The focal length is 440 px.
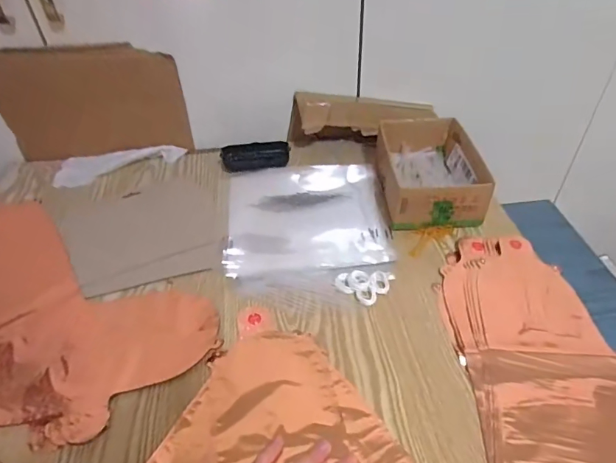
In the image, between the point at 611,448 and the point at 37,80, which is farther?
the point at 37,80

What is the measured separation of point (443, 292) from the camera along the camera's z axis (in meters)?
0.521

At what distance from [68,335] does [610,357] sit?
22.95 inches

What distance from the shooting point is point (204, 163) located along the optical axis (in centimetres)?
74.4

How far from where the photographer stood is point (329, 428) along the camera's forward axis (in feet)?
1.334

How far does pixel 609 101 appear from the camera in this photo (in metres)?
1.607

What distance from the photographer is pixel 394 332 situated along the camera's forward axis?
48.7 cm

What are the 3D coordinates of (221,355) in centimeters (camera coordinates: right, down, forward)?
(-9.3, 13.3, 47.0)

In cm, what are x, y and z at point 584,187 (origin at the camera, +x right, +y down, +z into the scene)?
(108.1, -17.1, 171.5)

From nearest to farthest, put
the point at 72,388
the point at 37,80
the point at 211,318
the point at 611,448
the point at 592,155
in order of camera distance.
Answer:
the point at 611,448, the point at 72,388, the point at 211,318, the point at 37,80, the point at 592,155

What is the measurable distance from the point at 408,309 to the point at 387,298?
28mm

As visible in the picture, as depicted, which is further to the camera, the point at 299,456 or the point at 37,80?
the point at 37,80

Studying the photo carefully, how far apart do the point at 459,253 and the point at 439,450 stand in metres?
0.254

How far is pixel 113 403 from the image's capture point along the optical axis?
0.432 metres

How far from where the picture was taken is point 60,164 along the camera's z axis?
0.751m

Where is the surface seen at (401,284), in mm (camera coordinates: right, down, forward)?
(114, 65, 531)

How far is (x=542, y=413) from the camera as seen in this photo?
1.348 feet

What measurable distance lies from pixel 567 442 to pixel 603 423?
0.042 meters

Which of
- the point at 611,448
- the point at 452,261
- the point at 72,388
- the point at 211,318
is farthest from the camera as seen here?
the point at 452,261

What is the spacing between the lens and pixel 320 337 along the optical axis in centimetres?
48.1

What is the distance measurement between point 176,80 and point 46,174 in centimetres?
27.7

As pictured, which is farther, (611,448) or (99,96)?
(99,96)

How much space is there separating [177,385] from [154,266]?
0.579 feet
